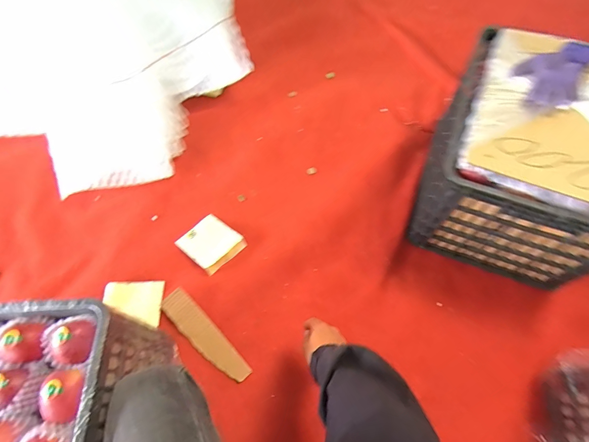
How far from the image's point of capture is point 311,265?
0.838m

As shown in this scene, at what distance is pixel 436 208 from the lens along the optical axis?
2.338ft

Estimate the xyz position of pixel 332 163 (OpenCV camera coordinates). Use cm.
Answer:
(11.5, -17.3, 99.1)

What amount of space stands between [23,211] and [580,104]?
1339 mm

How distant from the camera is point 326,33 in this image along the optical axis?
128.6 cm

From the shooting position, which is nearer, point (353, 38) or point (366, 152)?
point (366, 152)

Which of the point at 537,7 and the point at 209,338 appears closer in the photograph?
the point at 209,338

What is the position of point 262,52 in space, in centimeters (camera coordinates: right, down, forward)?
(-10.8, -56.9, 112.2)

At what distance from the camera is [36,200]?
92.4 centimetres

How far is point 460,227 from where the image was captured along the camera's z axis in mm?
742

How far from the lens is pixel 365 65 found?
119.8 cm

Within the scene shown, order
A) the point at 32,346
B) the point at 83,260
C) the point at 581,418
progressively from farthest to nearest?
the point at 83,260
the point at 581,418
the point at 32,346

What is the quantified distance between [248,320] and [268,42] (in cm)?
95.9

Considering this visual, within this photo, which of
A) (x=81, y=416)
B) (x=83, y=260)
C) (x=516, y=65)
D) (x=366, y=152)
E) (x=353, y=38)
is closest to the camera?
(x=81, y=416)

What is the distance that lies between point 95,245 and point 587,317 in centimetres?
120.7

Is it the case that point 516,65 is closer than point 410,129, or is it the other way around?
point 516,65

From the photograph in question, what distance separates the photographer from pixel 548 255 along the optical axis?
0.703 metres

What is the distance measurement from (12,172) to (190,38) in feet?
2.129

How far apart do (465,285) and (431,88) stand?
676 mm

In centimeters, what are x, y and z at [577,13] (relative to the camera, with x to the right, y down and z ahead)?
(110.4, -80.7, 129.3)

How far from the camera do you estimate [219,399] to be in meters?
0.719

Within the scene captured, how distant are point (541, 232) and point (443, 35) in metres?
0.957

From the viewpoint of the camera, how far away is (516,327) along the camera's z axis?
75.5cm
